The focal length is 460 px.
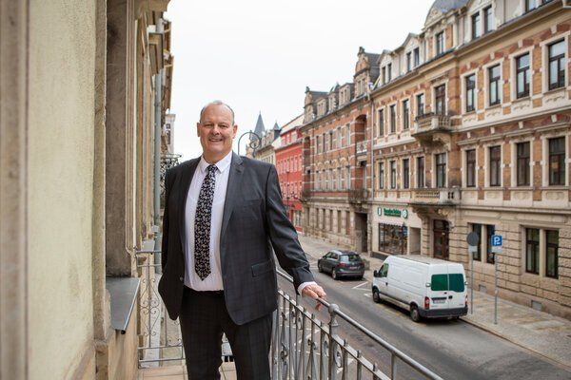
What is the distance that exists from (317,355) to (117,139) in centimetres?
253

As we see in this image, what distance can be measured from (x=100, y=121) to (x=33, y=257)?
134 cm

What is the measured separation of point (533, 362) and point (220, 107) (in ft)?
41.0

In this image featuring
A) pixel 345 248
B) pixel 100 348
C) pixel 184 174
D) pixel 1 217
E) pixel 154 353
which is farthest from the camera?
pixel 345 248

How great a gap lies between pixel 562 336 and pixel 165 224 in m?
15.1

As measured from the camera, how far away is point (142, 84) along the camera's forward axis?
678cm

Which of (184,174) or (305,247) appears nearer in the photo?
(184,174)

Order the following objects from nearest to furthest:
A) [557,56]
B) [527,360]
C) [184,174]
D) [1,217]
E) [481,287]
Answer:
[1,217], [184,174], [527,360], [557,56], [481,287]

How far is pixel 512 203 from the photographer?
18547 millimetres

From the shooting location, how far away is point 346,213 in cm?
3700

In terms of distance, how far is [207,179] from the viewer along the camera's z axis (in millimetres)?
2865

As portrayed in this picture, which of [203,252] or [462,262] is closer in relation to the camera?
[203,252]

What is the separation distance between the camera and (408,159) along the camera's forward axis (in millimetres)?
26844

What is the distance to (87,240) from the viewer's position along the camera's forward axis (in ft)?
7.50

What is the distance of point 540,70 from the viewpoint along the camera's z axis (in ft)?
56.7

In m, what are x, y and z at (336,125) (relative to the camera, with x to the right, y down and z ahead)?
(4.28, -5.40, 38.72)

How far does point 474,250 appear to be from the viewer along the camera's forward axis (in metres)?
17.4

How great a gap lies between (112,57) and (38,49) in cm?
299

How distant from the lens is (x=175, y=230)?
286 centimetres

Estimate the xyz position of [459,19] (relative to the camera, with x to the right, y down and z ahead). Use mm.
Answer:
(8302, -8165, 22016)

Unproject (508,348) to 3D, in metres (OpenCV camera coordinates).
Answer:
(6.40, 4.55, 13.22)

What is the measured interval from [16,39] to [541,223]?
19.0 meters

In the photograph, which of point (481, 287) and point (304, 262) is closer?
point (304, 262)
